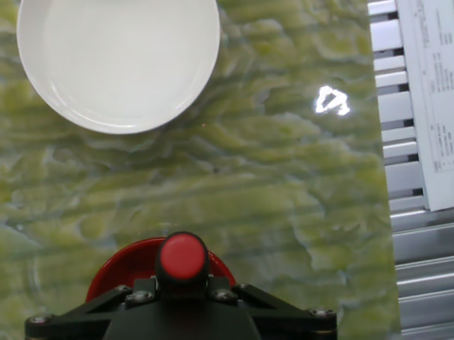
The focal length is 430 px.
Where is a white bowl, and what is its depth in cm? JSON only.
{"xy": [118, 55], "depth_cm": 44.6}
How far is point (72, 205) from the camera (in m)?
0.483
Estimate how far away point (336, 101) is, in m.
0.477
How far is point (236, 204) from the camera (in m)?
0.486
